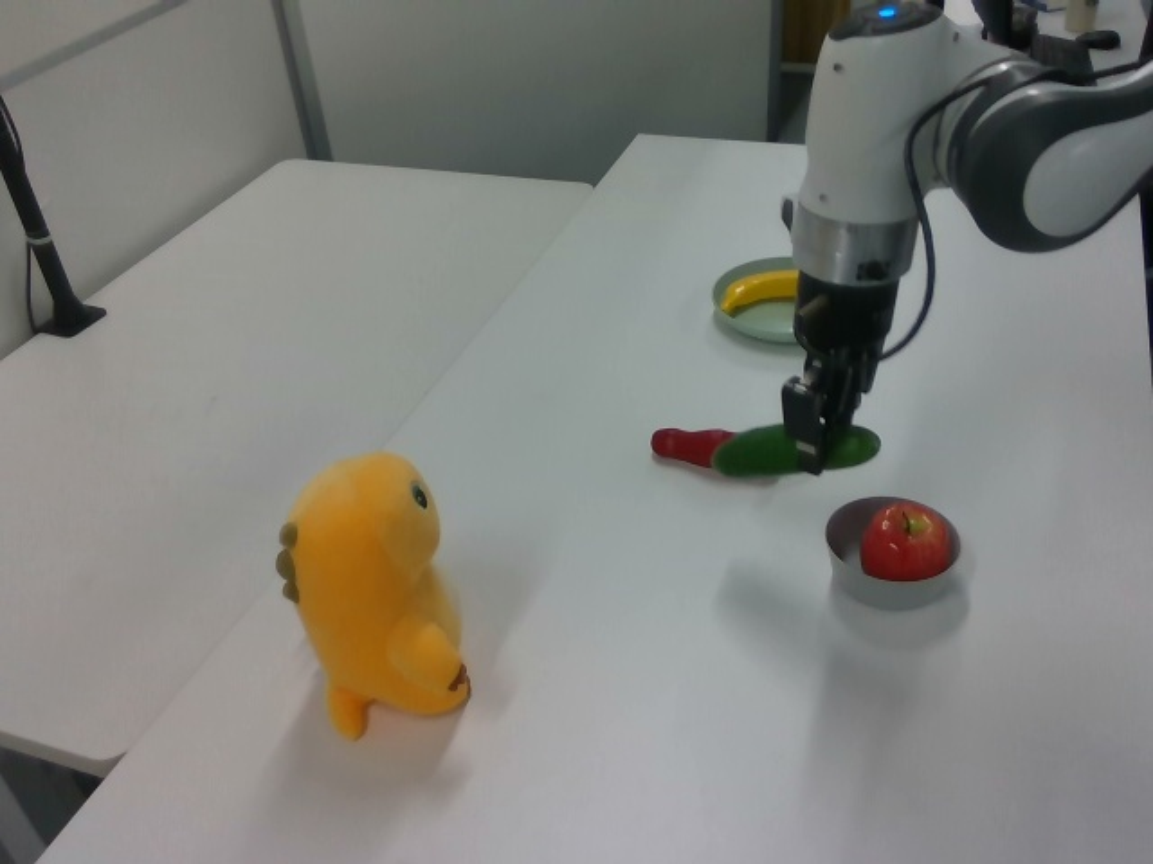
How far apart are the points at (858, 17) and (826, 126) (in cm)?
7.3
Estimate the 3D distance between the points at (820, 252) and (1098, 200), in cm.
18.4
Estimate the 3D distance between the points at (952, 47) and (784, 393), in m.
0.265
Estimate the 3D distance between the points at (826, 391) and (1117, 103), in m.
0.289
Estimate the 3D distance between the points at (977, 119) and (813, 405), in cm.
23.3
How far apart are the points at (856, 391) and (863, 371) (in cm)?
2.0
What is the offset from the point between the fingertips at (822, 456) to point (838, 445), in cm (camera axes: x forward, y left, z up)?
1.1, -1.6, 0.9
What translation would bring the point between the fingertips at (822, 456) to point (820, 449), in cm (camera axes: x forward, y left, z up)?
-3.8, 1.0, 0.7
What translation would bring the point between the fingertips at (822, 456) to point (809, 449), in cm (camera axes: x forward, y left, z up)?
-3.8, 1.9, 0.7
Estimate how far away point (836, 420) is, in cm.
92.4
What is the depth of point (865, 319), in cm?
80.9
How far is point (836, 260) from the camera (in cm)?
77.9
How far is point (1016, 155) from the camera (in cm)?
66.3
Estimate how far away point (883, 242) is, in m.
0.767
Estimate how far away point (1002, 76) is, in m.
0.715
